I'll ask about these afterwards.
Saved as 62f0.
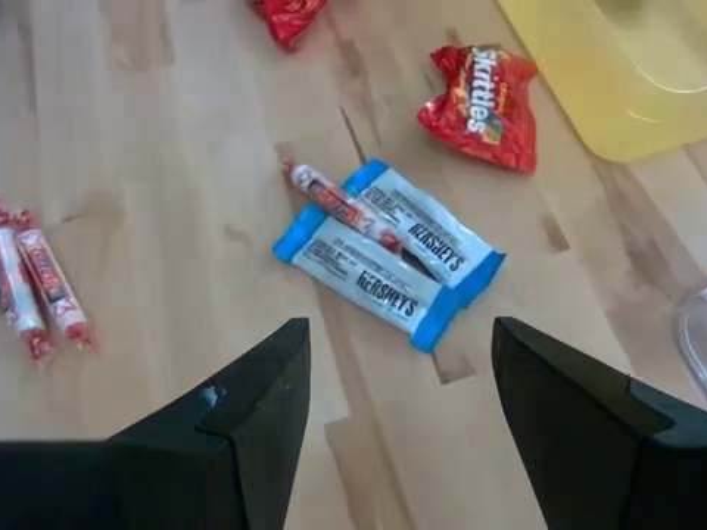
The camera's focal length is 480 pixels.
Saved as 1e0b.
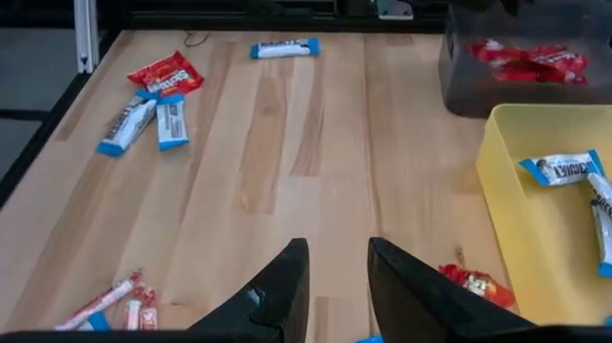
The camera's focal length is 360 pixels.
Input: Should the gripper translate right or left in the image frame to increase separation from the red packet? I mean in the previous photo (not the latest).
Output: Left
